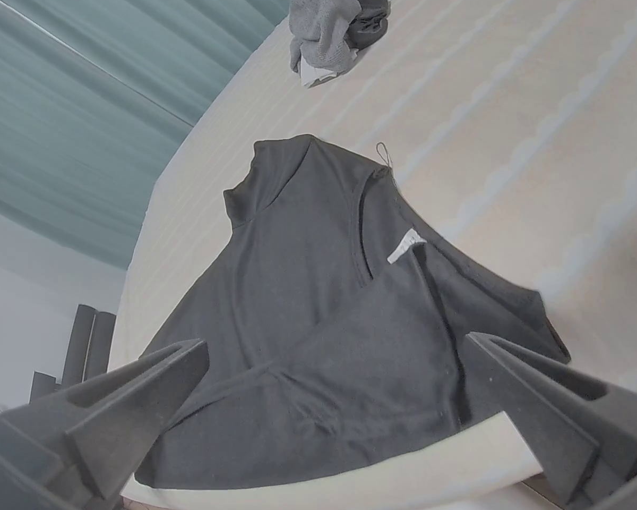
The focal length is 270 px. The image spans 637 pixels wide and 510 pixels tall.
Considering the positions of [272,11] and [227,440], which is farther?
[272,11]

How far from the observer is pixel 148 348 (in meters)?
0.52

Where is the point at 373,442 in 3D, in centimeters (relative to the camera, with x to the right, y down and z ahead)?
(3.6, 13.0, 17.3)

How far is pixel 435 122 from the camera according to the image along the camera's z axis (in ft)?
0.74

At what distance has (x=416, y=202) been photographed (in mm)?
218

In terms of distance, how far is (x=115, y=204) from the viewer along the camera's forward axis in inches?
71.21

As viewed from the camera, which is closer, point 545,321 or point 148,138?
point 545,321

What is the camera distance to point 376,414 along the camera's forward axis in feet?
0.58

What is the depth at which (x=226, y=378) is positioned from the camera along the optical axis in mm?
315

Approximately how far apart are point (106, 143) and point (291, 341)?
1.94m

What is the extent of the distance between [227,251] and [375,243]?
0.26 metres

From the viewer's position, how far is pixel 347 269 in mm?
246

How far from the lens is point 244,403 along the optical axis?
272 millimetres

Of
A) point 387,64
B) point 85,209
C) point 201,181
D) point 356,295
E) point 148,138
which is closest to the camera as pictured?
point 356,295

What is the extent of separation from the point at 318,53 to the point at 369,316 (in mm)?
368

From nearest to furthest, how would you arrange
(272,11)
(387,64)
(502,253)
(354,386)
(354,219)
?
(502,253), (354,386), (354,219), (387,64), (272,11)

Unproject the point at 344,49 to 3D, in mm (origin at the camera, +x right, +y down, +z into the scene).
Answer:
(36, -295, 327)

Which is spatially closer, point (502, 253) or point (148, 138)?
point (502, 253)

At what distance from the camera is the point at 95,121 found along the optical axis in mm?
1290

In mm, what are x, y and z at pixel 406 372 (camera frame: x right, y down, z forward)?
(57, 79, 174)

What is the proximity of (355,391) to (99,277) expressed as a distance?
9.080 feet

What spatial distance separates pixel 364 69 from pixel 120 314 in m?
1.12

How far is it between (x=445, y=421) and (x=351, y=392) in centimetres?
7.0
